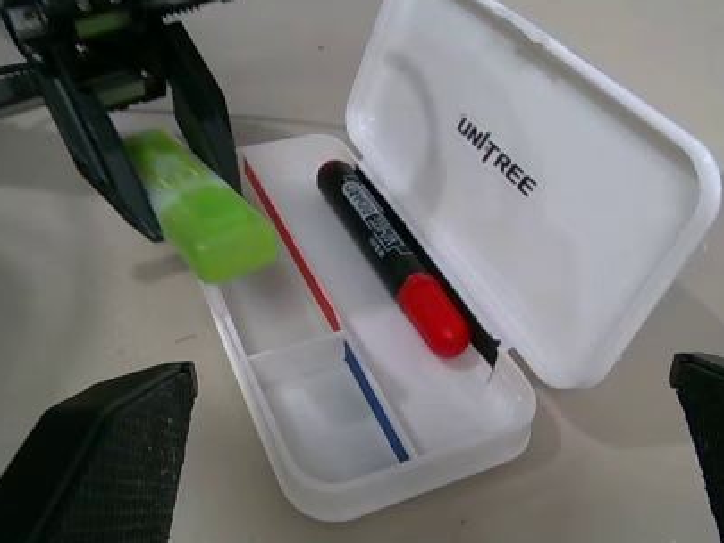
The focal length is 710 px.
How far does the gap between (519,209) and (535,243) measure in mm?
14

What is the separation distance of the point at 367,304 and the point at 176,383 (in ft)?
0.618

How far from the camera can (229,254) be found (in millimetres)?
226

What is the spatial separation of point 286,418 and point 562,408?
96 millimetres

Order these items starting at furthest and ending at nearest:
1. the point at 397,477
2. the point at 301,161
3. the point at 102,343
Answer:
the point at 301,161 > the point at 102,343 > the point at 397,477

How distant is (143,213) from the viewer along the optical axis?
9.40 inches

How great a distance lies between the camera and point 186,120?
283 millimetres

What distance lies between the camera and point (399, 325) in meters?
0.274

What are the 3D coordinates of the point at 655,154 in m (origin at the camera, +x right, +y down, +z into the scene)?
(0.081, -0.032, 0.196)

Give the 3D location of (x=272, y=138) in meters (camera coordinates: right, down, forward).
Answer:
(-0.048, -0.071, 0.388)

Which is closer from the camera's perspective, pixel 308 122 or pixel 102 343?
pixel 102 343

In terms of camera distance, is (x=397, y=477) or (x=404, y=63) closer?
(x=397, y=477)

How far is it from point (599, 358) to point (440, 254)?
0.085 meters

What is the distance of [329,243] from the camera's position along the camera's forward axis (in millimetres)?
314

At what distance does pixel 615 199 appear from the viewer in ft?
0.684

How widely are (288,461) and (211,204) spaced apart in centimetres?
8.7

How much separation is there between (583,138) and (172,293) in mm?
169

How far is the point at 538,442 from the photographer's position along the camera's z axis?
23.1 centimetres

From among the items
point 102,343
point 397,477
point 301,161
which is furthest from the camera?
point 301,161

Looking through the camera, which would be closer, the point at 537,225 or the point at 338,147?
the point at 537,225

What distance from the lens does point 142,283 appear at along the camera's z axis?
0.296 m

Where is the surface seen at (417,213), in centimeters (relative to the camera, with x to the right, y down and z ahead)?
(2.3, -2.4, 29.6)

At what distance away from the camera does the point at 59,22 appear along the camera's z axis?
23.7 cm
